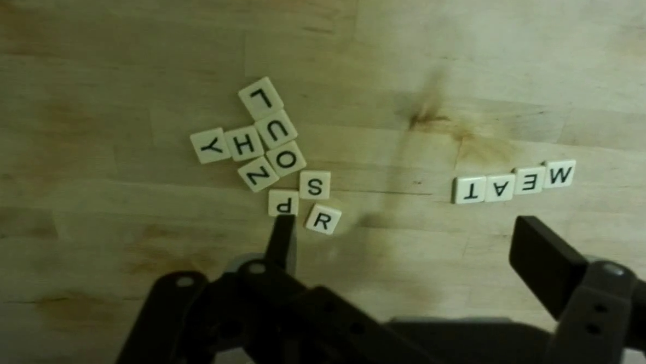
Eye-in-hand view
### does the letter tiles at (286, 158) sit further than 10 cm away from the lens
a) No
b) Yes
b

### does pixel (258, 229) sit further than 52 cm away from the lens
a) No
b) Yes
a

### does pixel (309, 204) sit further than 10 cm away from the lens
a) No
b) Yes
b

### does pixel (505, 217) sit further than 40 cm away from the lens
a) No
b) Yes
a

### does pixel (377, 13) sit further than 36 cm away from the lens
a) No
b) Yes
a

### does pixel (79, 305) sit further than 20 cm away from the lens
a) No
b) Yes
b

